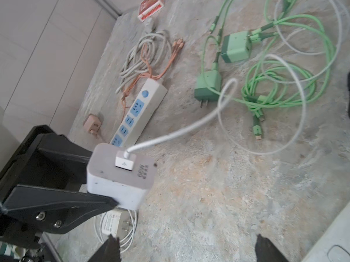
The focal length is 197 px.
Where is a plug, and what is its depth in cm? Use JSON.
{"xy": [112, 181], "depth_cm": 14.7}
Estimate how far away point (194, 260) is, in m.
0.293
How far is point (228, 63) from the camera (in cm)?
37.0
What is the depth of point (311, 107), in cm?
26.5
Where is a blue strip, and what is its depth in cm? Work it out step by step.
Pixel: (136, 110)
Endpoints: (129, 109), (149, 121)
Apparent size = √((149 - 129)² + (121 - 109)²) = 23 px
Physical size ≈ 5.5 cm
Distance = focal length × physical size / apparent size = 197 × 5.5 / 23 = 47.1 cm
